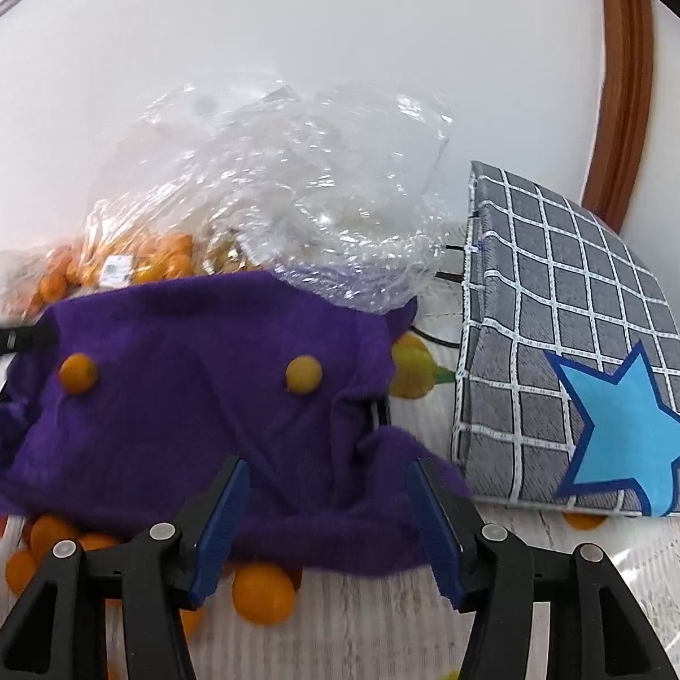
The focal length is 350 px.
If someone looked at this image through the back of the sheet, on which side of the blue star would they see the small yellow fruit at x=304, y=371, left or right?
A) right B) left
A) right
If a flashlight at the small yellow fruit at x=304, y=371 were aimed straight at the blue star, which way across the photo would its beam point, left or right?
A) right B) left
A) right
